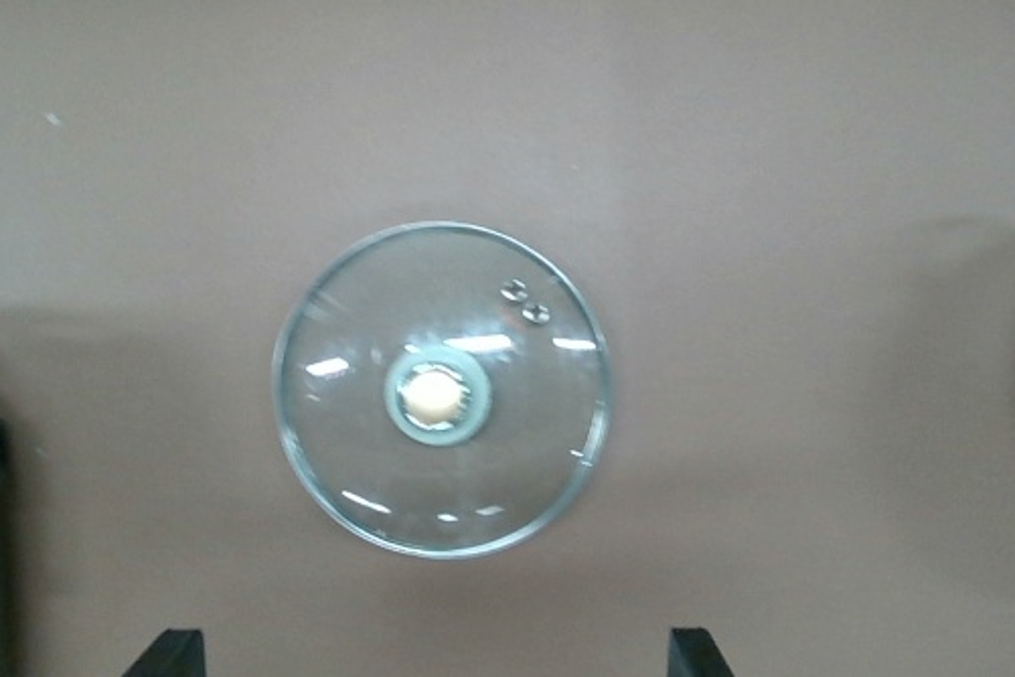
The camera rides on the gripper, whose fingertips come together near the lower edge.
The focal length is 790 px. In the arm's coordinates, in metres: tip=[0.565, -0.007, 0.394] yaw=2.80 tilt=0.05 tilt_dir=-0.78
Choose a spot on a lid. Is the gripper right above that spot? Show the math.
Lid: pixel (444, 359)
Going straight down, the gripper lands at: (500, 399)
Offset right in the picture: about -0.036 m
Offset up in the picture: about 0.032 m
Picture right, in the arm's axes = (cos(yaw), sin(yaw)) = (cos(2.80), sin(2.80)) = (-0.942, 0.335)
Picture up, in the arm's axes = (-sin(yaw), cos(yaw)) = (-0.335, -0.942)
Move = offset right * picture right + offset up * picture up = -0.036 * (-0.942, 0.335) + 0.032 * (-0.335, -0.942) = (0.023, -0.042) m
Target = tip + move = (0.565, -0.007) + (0.023, -0.042) = (0.588, -0.049) m
Length of the move = sqrt(0.023^2 + (-0.042)^2) = 0.048 m
Lined up (within 0.02 m)? 0.048 >= 0.02, so no
